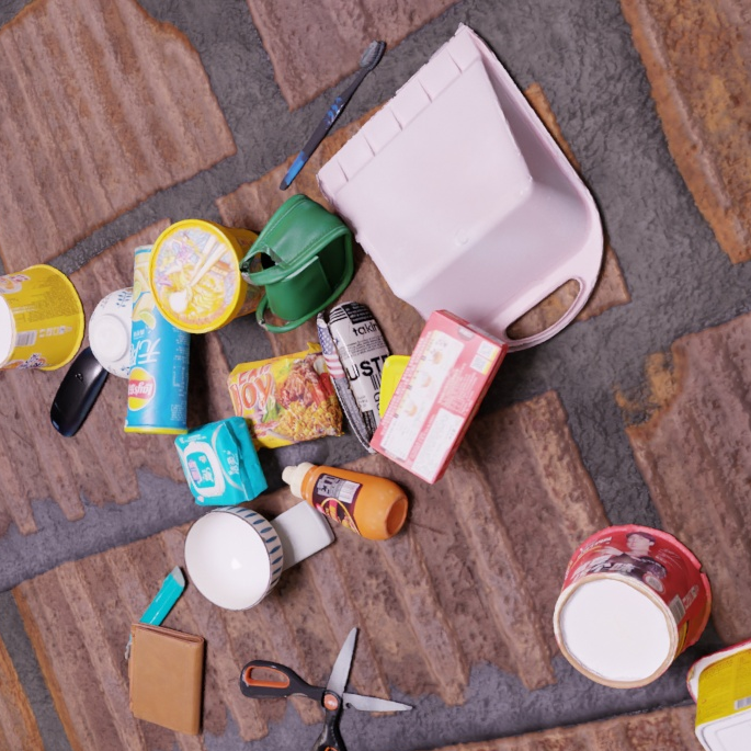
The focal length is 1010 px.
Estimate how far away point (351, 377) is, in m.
1.030
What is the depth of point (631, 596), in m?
0.886
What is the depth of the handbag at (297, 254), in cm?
103.2
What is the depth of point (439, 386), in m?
0.943
